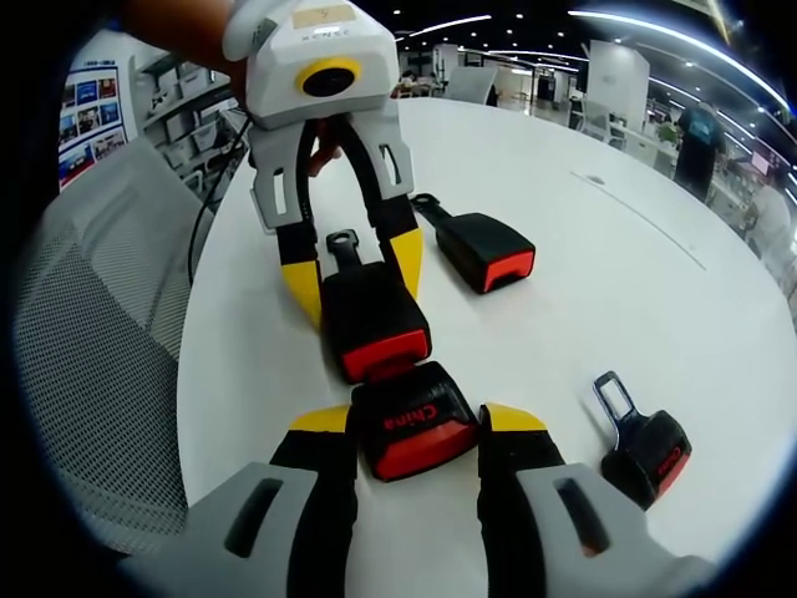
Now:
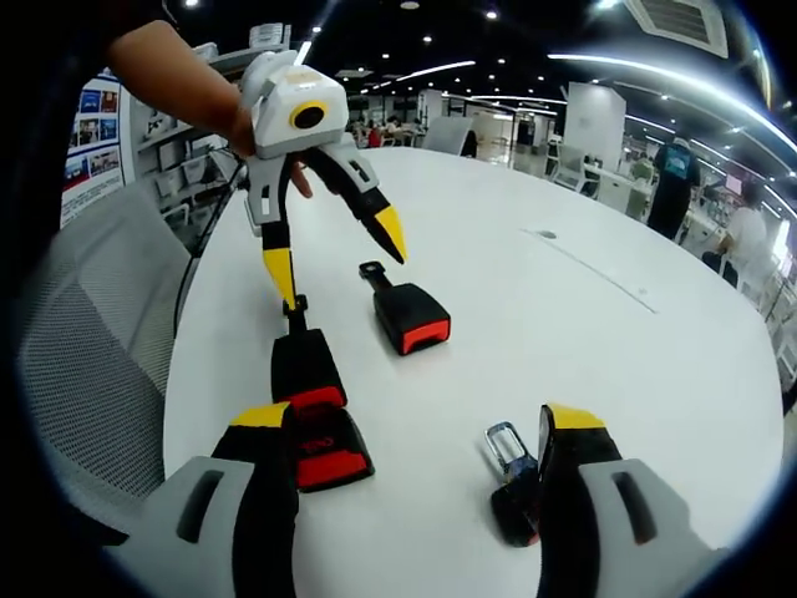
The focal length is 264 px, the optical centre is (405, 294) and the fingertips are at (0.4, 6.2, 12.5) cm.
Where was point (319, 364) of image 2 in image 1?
[390, 305]
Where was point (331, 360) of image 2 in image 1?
[409, 296]
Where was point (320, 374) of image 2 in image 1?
[395, 316]
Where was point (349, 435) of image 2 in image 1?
[449, 397]
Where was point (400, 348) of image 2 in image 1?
[480, 284]
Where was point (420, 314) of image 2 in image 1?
[500, 244]
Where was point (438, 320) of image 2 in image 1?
[523, 252]
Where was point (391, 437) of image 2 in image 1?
[486, 390]
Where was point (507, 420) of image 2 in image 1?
[611, 370]
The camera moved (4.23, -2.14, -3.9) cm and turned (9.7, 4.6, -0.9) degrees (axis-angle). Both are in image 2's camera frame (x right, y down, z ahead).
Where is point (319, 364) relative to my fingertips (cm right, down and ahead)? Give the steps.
In image 1: (390, 305)
Lens distortion: too large to triangulate
Estimated depth ≈ 18.0 cm
Right of the camera ≈ -6.3 cm
Down from the camera ≈ 5.1 cm
From the fingertips = (right, down, depth) − fingertips = (-6.3, 5.1, 18.0) − (0.4, 6.2, 12.5) = (-6.7, -1.1, 5.5) cm
Would the fingertips close on that exact spot? no
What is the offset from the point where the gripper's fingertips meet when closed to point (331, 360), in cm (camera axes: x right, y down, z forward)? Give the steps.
In image 1: (409, 296)
Lens distortion: small
Without the rotation = (409, 296) rotated by (-9.7, -4.6, 0.9) degrees = (387, 341)
Disparity in x = 387 − 331 = 56 px
Pixels from centre = 387 − 405 = -18 px
Depth = (focal length × move right − pixels from centre × move ahead) / disparity = (264 × 4.23 − (-18) × (-3.9)) / 56 = (1116.72 − 70.2) / 56 = 1046.52 / 56 = 18.7 cm
Right of the camera ≈ -5.5 cm
Down from the camera ≈ 5.0 cm
From the fingertips = (right, down, depth) − fingertips = (-5.5, 5.0, 18.7) − (0.4, 6.2, 12.5) = (-5.9, -1.2, 6.2) cm
Would the fingertips close on that exact spot? no
